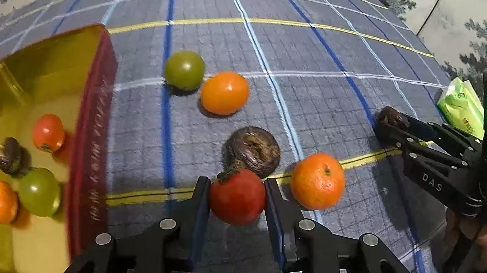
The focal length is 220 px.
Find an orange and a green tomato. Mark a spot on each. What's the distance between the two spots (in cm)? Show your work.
Orange: pixel (224, 93), depth: about 16.1 cm
Green tomato: pixel (185, 66), depth: about 16.7 cm
Offset in the image plane: about 4.0 cm
Depth offset = 16.7 - 16.1 = 0.6 cm
Total distance = sqrt(offset in the image plane^2 + depth offset^2) = sqrt(4.0^2 + 0.6^2) = 4.0 cm
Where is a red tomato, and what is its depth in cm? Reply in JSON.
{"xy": [238, 194], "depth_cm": 9.7}
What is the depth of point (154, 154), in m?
0.16
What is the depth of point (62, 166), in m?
0.14
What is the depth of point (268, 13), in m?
0.29
